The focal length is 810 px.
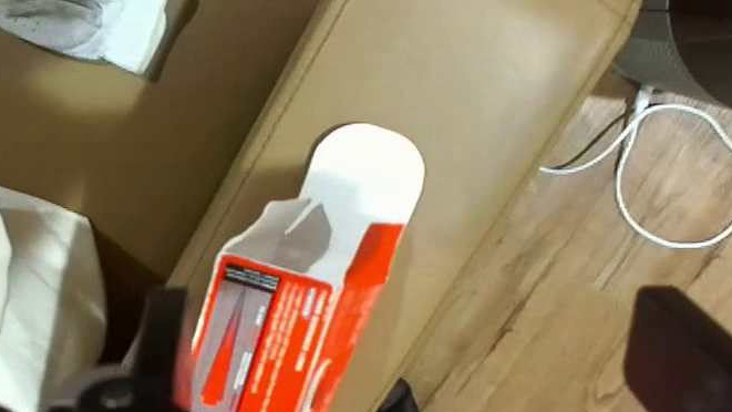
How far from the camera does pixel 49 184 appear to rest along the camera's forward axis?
544 millimetres

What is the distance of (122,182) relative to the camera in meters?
0.55

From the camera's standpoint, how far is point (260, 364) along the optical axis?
0.29m

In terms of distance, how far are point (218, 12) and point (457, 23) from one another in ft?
0.86

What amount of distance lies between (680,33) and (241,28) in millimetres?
401

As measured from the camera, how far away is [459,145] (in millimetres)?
316

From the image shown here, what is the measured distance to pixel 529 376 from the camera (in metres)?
1.12

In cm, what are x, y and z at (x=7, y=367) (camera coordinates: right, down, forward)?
(-20.3, 9.1, 43.5)

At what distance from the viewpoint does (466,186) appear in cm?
31.9

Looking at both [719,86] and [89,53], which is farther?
[719,86]

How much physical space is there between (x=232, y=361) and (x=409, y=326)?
7.8cm

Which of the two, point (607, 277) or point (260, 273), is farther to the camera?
point (607, 277)

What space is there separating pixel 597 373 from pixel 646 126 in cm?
32.9

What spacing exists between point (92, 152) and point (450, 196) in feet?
1.03

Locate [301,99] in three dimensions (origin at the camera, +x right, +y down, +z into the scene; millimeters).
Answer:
(-25, -41, 310)

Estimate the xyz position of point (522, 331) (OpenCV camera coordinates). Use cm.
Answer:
(20.3, 16.7, 110.0)

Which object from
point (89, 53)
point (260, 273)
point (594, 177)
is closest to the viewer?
point (260, 273)

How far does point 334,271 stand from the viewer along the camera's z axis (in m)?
0.29

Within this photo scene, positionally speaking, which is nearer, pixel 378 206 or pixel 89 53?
pixel 378 206

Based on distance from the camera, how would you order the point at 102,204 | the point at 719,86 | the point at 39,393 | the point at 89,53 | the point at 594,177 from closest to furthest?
the point at 39,393 < the point at 89,53 < the point at 102,204 < the point at 719,86 < the point at 594,177

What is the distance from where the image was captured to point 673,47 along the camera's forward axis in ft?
2.44

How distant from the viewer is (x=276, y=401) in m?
0.29

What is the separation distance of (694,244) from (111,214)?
0.78m
